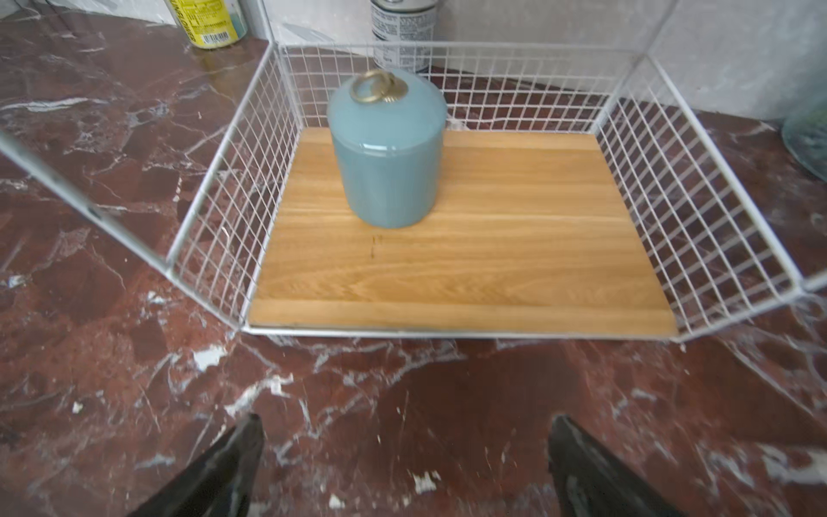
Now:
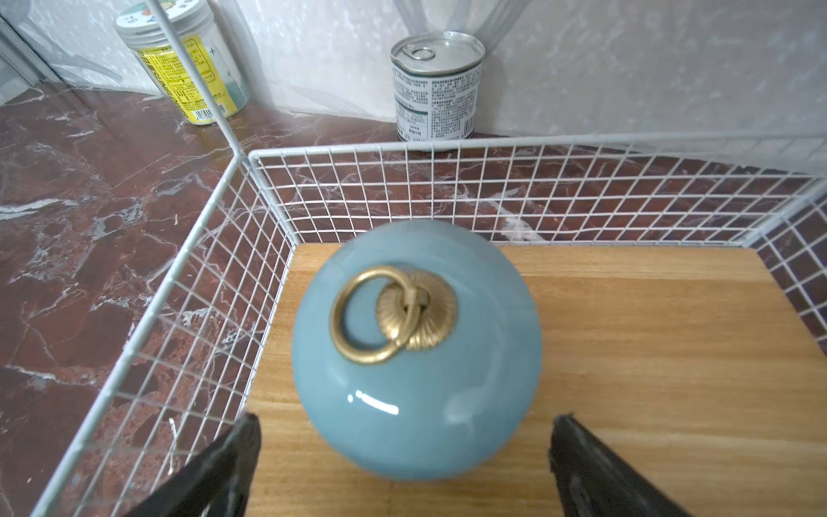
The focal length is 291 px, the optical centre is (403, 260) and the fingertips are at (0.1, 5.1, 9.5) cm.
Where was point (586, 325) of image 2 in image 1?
[492, 170]
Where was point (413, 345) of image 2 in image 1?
[387, 99]
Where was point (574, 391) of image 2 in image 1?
[480, 198]
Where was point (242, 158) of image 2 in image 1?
[274, 47]
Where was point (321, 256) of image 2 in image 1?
[321, 132]
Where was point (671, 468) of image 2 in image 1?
[525, 227]
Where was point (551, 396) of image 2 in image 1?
[467, 200]
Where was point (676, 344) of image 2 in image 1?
[539, 178]
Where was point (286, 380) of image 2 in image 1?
[303, 198]
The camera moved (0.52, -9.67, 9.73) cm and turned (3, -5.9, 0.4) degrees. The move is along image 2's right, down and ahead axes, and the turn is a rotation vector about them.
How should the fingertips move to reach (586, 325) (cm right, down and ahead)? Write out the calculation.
In image 1: (492, 170)
Lens distortion: small, but non-square pixels can throw off triangulation
Estimated depth ≈ 16.0 cm
Right of the camera ≈ 10.1 cm
Down from the camera ≈ 3.3 cm
Offset = (right, down, depth) − fingertips = (10.1, 3.3, 16.0) − (0.1, 5.1, 9.5) = (10.0, -1.8, 6.5) cm
If I closed now, would that point be between the fingertips? no
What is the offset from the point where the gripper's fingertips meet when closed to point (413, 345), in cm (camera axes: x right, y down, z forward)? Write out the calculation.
In image 1: (387, 99)
Lens distortion: small, but non-square pixels can throw off triangulation
Estimated depth ≈ 7.3 cm
Right of the camera = (x − centre x) × depth ÷ focal length = (413 − 403) × 7.3 ÷ 291 = 0.3 cm
Down from the camera = (y − centre y) × depth ÷ focal length = (345 − 260) × 7.3 ÷ 291 = 2.1 cm
Offset = (right, down, depth) − fingertips = (0.3, 2.1, 7.3) − (0.1, 5.1, 9.5) = (0.2, -3.0, -2.2) cm
If I closed now, would that point be between the fingertips? no
